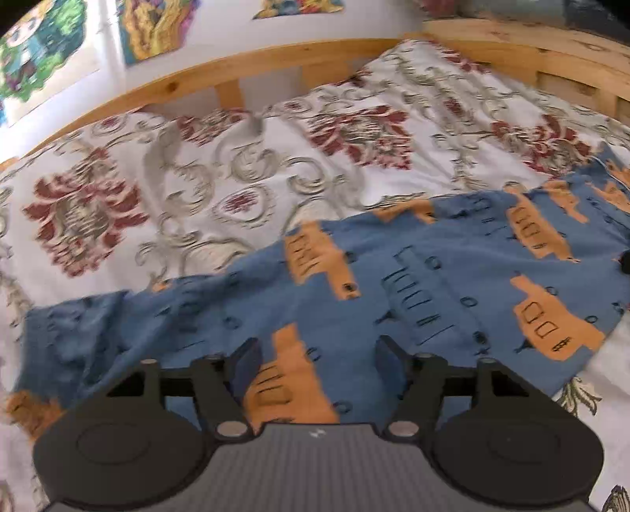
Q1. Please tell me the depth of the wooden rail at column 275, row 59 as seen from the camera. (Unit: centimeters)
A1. Around 47.4 cm.

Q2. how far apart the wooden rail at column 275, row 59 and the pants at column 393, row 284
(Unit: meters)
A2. Estimated: 0.546 m.

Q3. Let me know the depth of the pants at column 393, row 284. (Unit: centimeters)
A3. It's about 18.2 cm away.

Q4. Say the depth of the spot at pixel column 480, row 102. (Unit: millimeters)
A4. Somewhere near 359 mm.

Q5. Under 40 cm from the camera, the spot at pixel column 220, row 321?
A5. yes

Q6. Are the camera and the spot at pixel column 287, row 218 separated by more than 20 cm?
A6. yes

